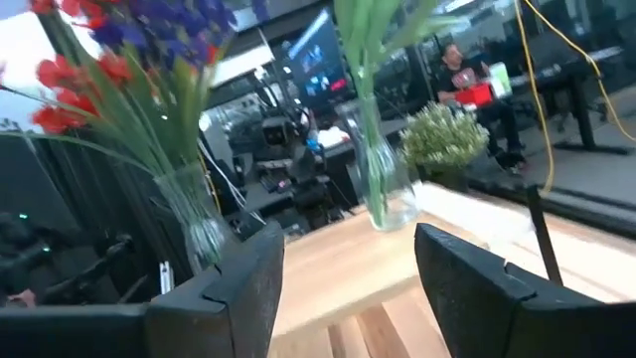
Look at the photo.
estimated depth of the spot at (500,140)	2.87 m
the spot at (314,46) depth from viewpoint	1.36 m
the spot at (587,64) observed depth	2.33 m
nearer the camera, the spot at (543,142) or the spot at (456,331)	the spot at (456,331)
the spot at (474,83) compared to the spot at (574,151), nearer	the spot at (474,83)
